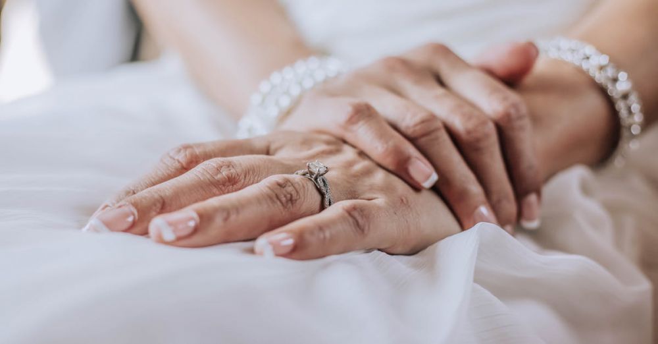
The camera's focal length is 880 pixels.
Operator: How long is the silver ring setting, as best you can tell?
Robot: I'd put the silver ring setting at 2 cm.
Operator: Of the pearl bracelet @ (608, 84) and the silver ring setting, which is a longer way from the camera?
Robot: That would be the pearl bracelet.
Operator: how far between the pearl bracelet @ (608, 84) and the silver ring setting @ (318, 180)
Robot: 20 cm
